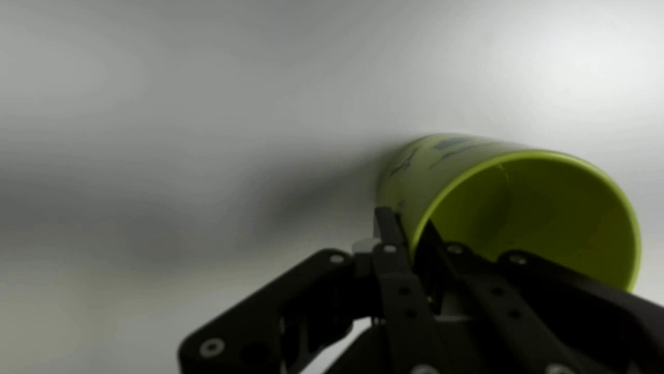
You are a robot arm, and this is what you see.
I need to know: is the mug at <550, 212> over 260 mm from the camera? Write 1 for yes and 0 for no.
0
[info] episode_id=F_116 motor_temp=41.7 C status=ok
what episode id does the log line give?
the episode id is F_116.
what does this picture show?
a black gripper pinching the edge of a yellow-green cup against a plain pale background.
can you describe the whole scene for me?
a black robotic gripper reaches in from the bottom and has its fingers around the rim of a yellow-green cup. the cup is yellow-green inside, with a paler outside that has some dark markings on it. the background is a plain, pale grey-white surface with soft shadows.
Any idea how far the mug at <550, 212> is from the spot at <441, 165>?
Roughly 73 mm
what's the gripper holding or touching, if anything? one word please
cup
